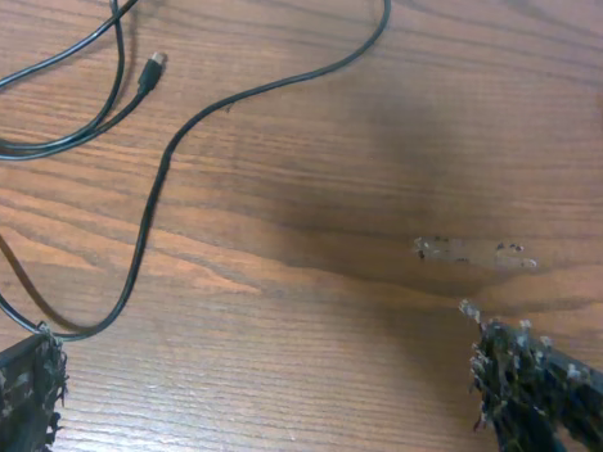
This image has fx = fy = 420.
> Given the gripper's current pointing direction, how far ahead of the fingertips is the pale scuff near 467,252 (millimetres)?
172 millimetres
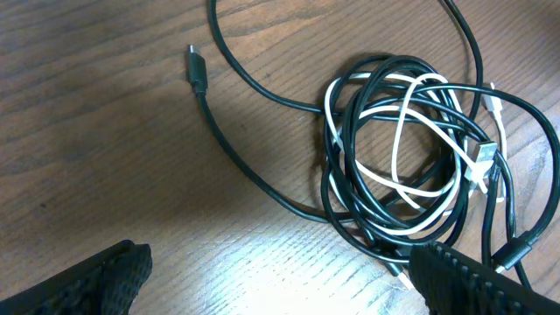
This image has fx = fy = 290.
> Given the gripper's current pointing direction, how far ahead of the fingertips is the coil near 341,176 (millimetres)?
76 millimetres
